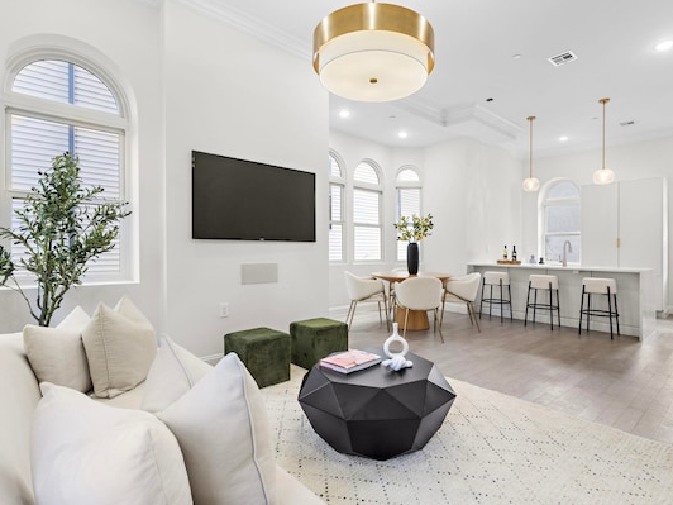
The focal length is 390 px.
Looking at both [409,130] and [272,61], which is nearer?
[272,61]

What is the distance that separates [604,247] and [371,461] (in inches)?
270

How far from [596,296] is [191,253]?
5278mm

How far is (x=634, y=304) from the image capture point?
4.86 meters

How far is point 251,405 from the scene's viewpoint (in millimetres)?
926

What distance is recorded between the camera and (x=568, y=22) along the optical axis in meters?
3.67

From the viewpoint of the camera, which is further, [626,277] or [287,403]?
[626,277]

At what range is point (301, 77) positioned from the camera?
4.40 m

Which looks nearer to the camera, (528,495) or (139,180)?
(528,495)

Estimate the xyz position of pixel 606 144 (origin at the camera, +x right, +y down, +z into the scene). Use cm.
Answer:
(524, -209, 730)

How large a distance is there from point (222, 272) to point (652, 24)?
4.79 metres

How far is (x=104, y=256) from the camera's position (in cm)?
359

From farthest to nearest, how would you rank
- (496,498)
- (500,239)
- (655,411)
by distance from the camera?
(500,239)
(655,411)
(496,498)

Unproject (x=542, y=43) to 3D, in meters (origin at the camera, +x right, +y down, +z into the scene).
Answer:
(2.20, -2.23, 4.06)

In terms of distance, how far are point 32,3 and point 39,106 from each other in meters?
0.75

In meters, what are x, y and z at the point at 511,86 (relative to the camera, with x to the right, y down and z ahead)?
(2.36, -2.23, 5.14)

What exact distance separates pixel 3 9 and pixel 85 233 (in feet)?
5.55

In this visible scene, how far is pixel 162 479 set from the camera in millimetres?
705

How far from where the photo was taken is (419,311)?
18.4 ft

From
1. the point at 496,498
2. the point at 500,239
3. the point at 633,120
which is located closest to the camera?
the point at 496,498

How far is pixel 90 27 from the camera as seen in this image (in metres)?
3.35

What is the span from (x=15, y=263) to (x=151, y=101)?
1722mm

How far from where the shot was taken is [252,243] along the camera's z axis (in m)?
4.05
